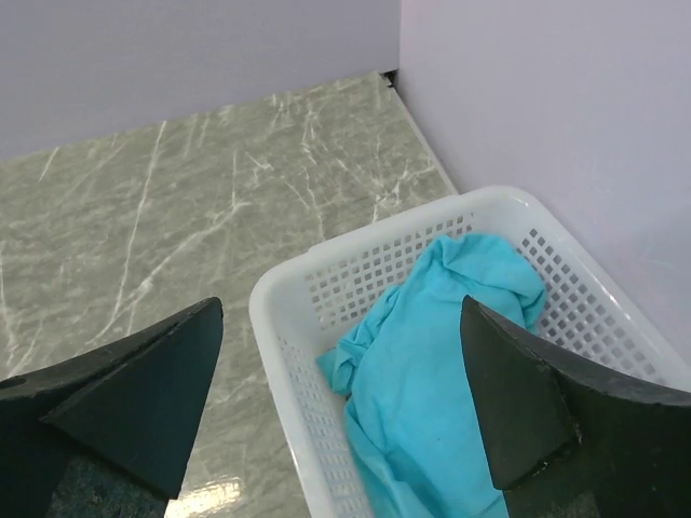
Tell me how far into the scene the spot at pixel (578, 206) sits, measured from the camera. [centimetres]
approximately 36.1 cm
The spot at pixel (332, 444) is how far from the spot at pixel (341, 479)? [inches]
approximately 1.1 in
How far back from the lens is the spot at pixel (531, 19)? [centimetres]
approximately 34.7 cm
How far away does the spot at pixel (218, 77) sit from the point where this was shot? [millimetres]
approximately 587 mm
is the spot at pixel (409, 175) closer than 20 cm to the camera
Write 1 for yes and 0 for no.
0
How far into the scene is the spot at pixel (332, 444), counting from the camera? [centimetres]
approximately 31.4 cm
